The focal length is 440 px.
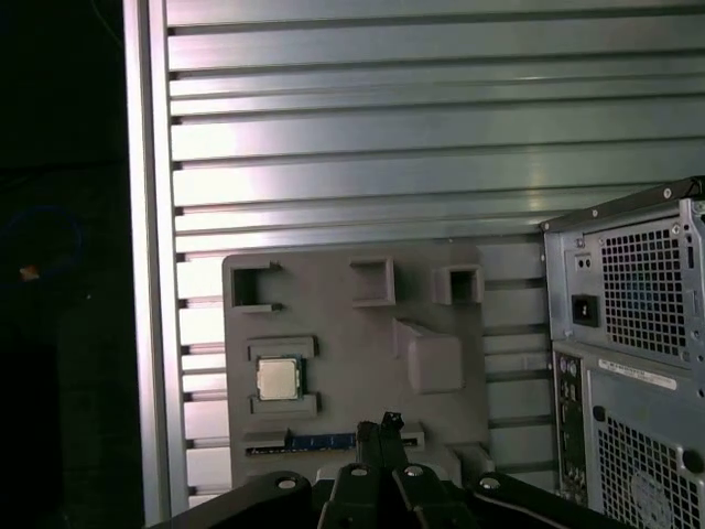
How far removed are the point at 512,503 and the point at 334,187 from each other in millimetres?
314

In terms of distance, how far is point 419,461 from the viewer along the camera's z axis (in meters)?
0.37

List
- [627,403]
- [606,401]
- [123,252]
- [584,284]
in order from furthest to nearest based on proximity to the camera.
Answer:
[123,252], [584,284], [606,401], [627,403]

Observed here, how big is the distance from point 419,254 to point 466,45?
0.629 feet

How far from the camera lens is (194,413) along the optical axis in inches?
14.71

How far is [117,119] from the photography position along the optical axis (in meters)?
1.25

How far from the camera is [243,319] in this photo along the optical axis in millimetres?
370

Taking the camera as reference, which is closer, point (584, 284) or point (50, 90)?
point (584, 284)

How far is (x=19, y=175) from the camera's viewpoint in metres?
1.23

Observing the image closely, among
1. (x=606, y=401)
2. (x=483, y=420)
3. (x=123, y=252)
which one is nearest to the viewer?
(x=606, y=401)

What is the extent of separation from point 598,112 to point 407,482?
0.40 meters

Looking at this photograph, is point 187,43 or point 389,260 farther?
point 187,43

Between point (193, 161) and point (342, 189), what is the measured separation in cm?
13.3

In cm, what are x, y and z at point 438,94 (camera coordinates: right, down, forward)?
(7.8, -15.6, 38.5)

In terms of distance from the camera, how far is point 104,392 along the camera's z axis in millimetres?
1219

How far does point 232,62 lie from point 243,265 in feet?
0.61

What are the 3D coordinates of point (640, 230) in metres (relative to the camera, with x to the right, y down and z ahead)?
(0.183, -0.025, 0.274)

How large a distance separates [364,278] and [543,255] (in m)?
0.16

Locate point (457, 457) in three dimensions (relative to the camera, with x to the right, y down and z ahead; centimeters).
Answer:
(8.4, 14.8, 34.3)

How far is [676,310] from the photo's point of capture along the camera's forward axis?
246 mm

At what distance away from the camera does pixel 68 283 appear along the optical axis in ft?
4.03

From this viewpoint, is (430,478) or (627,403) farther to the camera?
(627,403)

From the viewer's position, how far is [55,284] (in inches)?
48.37
